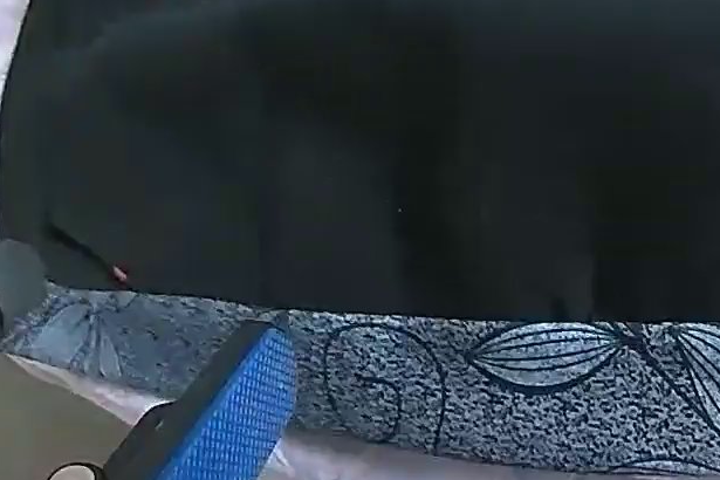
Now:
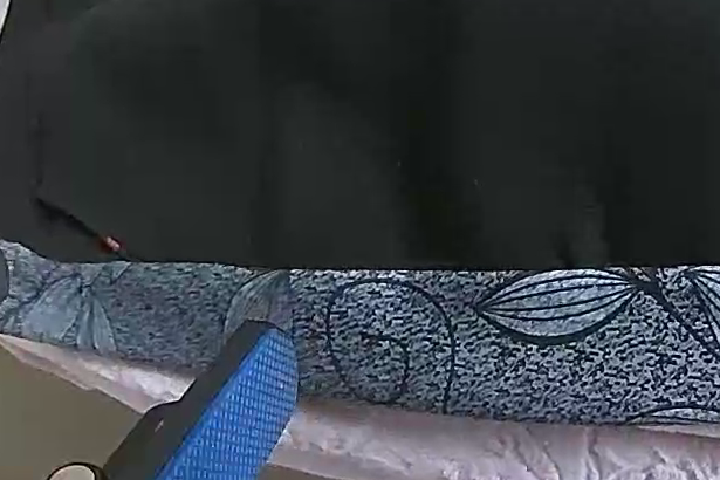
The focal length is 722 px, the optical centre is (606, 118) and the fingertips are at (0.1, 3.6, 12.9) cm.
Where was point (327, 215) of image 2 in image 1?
[325, 257]
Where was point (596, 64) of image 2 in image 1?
[590, 119]
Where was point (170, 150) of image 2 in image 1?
[176, 184]
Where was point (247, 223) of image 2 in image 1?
[249, 257]
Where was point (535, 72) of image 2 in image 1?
[530, 124]
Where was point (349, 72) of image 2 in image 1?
[350, 115]
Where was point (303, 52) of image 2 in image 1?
[307, 89]
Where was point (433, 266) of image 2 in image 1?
[426, 313]
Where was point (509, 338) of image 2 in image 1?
[498, 387]
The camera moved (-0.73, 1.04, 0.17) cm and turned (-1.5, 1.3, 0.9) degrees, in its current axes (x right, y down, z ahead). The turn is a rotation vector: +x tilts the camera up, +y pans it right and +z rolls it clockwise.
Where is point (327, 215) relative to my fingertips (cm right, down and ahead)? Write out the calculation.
Same point in image 1: (325, 257)
Lens distortion: too large to triangulate
Estimated depth: about 23.3 cm
Right of the camera: about -9.6 cm
Down from the camera: about 3.3 cm
Offset = (right, down, depth) - fingertips = (-9.6, 3.3, 23.3) - (0.1, 3.6, 12.9) = (-9.7, -0.3, 10.4) cm
Would the fingertips close on that exact spot? no
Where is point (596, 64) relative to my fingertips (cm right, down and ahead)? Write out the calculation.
Same point in image 1: (590, 119)
Lens distortion: small
Corrected for the turn = (590, 119) rotated by (1.5, -1.3, -0.9) degrees = (573, 100)
Shift in y = 100 - 64 = 36 px
Pixels from centre = 100 - 118 = -18 px
Depth = (focal length * move down - pixels from centre * move ahead) / shift = (722 * 1.04 - (-18) * 0.17) / 36 = (750.88 - (-3.06)) / 36 = 753.94 / 36 = 20.9 cm
Right of the camera = (x - centre x) * depth / focal length = (596 - 606) * 20.9 / 722 = -0.3 cm
Down from the camera = (y - centre y) * depth / focal length = (64 - 118) * 20.9 / 722 = -1.6 cm
Offset = (right, down, depth) - fingertips = (-0.3, -1.6, 20.9) - (0.1, 3.6, 12.9) = (-0.4, -5.2, 8.0) cm
Would the fingertips close on that exact spot? no
